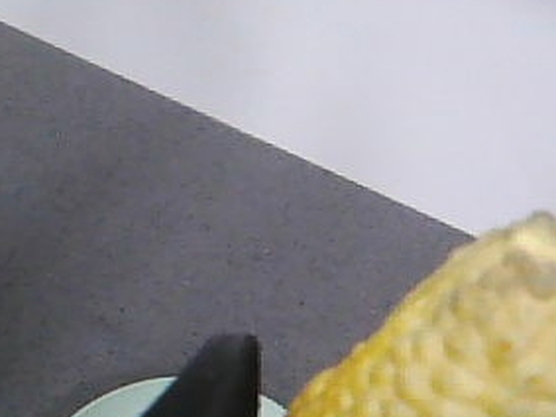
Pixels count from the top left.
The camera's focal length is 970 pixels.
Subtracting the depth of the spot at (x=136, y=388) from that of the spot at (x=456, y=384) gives -60.1cm.
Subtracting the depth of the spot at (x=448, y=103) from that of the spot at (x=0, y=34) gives 14.3cm.
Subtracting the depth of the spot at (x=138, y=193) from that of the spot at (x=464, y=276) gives -78.1cm.
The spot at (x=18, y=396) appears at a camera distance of 70.0cm.
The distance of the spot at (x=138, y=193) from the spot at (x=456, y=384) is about 80.2cm.
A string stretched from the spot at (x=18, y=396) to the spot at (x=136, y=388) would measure 7.9cm.
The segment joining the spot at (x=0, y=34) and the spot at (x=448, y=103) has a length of 46.1cm.
